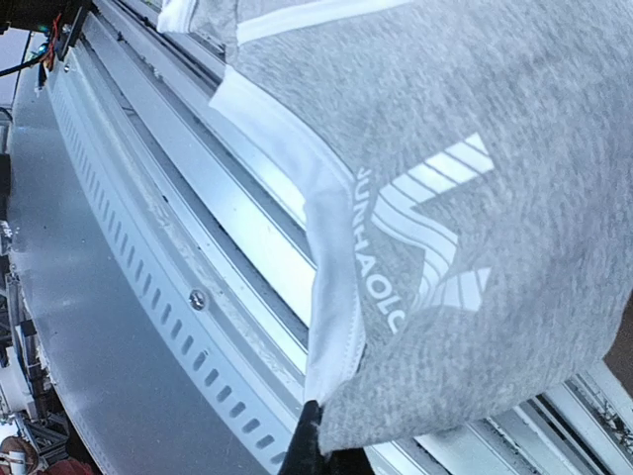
- Which is further off, the spot at x=52, y=222 or the spot at x=203, y=158?
(1) the spot at x=203, y=158 (2) the spot at x=52, y=222
- (2) the spot at x=52, y=222
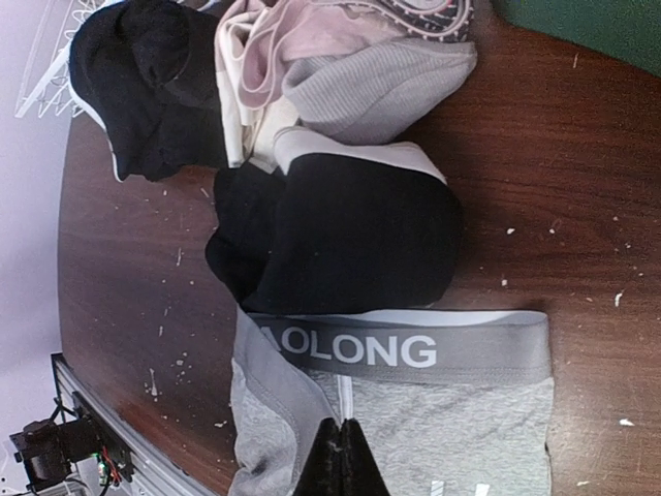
- Which is further off, the spot at x=138, y=437 or the spot at x=432, y=30?
(1) the spot at x=432, y=30 (2) the spot at x=138, y=437
- (2) the spot at x=138, y=437
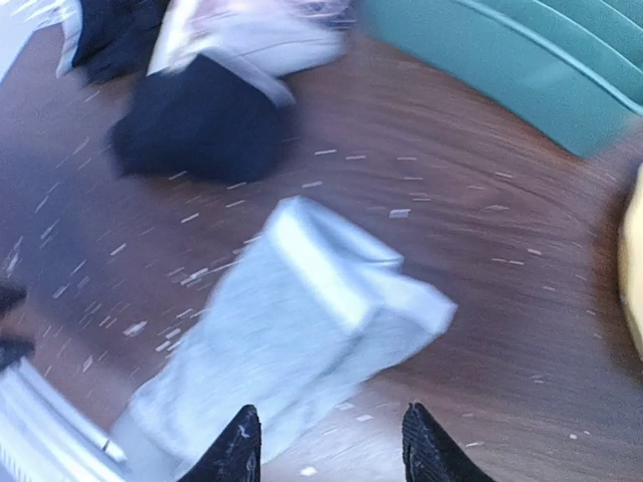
- Which is further off, the spot at x=541, y=293 or the spot at x=67, y=232?
(1) the spot at x=67, y=232 (2) the spot at x=541, y=293
- (1) the spot at x=67, y=232
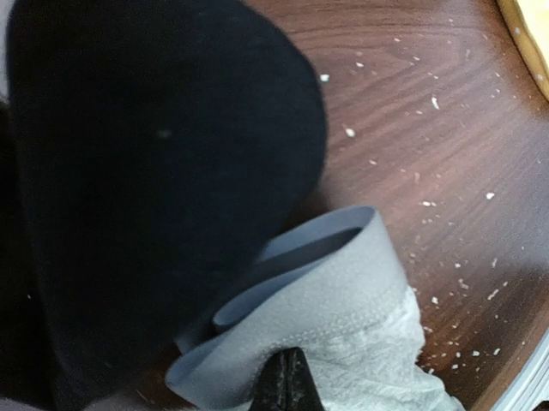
- Which is further off, the spot at x=384, y=255 or the spot at x=362, y=54?
(1) the spot at x=384, y=255 (2) the spot at x=362, y=54
- (2) the spot at x=362, y=54
